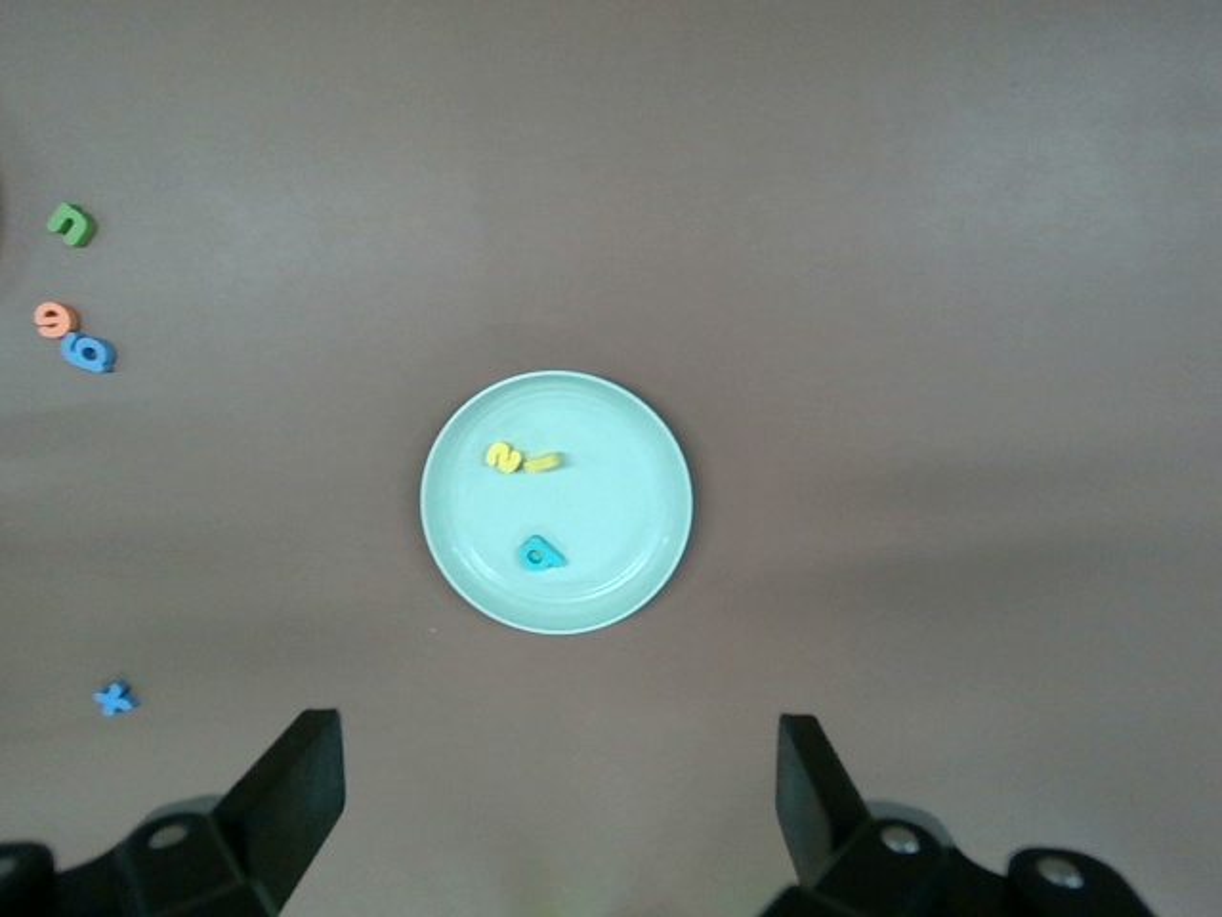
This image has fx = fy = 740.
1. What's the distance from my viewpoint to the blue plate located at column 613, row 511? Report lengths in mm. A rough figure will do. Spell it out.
five hundred sixty-three millimetres
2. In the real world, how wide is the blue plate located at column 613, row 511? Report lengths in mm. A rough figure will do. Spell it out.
one hundred ninety-nine millimetres
